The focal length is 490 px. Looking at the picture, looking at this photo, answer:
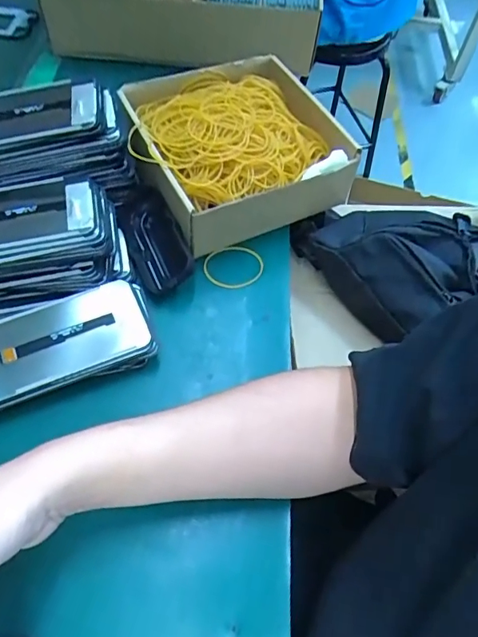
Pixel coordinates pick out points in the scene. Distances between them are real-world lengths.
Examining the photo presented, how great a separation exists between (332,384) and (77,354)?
0.679 ft

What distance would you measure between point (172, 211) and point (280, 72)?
211 millimetres

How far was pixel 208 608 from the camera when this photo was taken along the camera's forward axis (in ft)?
1.090

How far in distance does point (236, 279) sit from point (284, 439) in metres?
0.194

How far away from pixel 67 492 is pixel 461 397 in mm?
231

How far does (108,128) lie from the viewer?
44.3 cm

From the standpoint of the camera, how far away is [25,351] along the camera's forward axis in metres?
0.397

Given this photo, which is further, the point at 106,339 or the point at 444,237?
the point at 444,237

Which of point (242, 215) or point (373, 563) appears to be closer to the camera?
point (373, 563)

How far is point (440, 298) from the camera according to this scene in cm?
47.2

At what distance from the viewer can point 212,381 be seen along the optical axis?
42.9 centimetres

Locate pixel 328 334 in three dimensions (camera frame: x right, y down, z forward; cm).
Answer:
(9.6, 1.7, 52.2)

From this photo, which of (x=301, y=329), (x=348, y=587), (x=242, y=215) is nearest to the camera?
(x=348, y=587)

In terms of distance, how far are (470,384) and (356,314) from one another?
270mm

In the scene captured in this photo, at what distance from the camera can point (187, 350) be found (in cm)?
43.8

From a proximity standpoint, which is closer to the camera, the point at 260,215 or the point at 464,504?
the point at 464,504

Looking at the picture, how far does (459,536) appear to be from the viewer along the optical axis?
0.276m

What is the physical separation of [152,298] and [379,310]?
0.740 feet

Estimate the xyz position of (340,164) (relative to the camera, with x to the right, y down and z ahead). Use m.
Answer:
(0.100, -0.152, 0.479)

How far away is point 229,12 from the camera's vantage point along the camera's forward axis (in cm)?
59.3

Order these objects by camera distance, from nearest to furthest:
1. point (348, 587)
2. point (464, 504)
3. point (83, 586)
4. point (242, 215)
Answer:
point (464, 504) → point (83, 586) → point (348, 587) → point (242, 215)

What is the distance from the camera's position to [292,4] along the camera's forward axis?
0.609 meters

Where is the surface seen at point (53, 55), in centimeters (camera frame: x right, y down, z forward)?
(-25.3, -35.9, 66.1)
